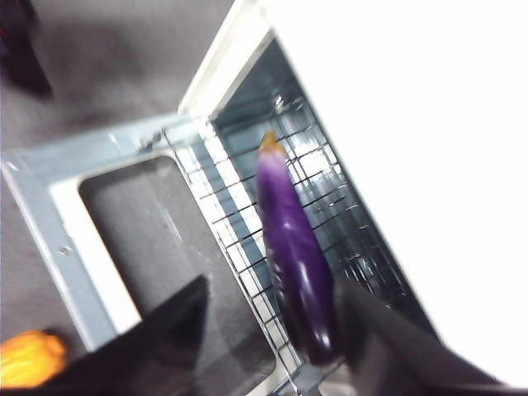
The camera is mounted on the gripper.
Question: What's the z-distance of the eggplant located at 298,259 from the camera, in cm? Use a full sentence.
Answer: Relative to the camera, the eggplant located at 298,259 sits at a depth of 26.0 cm.

Question: What's the z-distance of the corn located at 29,355 from the camera, in cm? Use a full sentence.
Answer: Relative to the camera, the corn located at 29,355 sits at a depth of 24.7 cm.

Question: How far do I need to slide sideways to line up with the eggplant located at 298,259, in cm? Use a full sentence.
Answer: Lining my fingers up with the eggplant located at 298,259 takes a sideways move of 1.9 cm to the right.

Question: Based on the hand-eye camera, up or down to aim at the corn located at 29,355? Use a full sentence.
Answer: In the wrist camera image, pointing straight at the corn located at 29,355 requires the gripper to move down.

Question: For the corn located at 29,355, what's the left/right correction for the gripper, in cm? Use a full sentence.
Answer: Centering the tool tip on the corn located at 29,355 calls for a sideways translation of 16.1 cm to the left.

